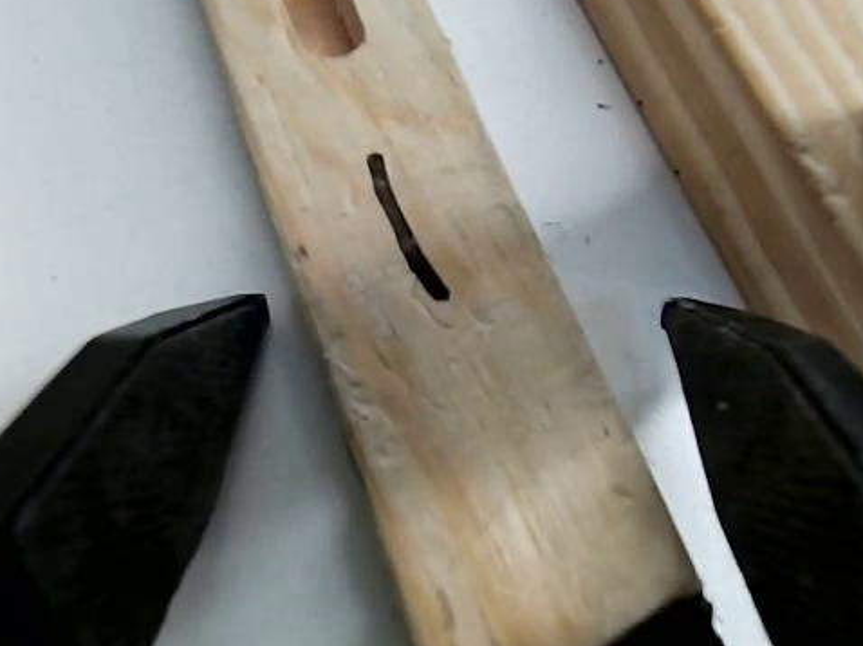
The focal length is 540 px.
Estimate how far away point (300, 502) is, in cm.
8.9
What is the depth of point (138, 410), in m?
0.063
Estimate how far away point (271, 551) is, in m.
0.086
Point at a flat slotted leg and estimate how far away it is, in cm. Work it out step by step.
Position in the image: (398, 237)
Opposite edges: (285, 255), (496, 159)
Size in pixels = sqrt((496 - 285)^2 + (255 - 159)^2) = 232 px
Actual size ≈ 3.8 cm
Distance = focal length * actual size / size in pixels = 540 * 3.8 / 232 = 8.8 cm
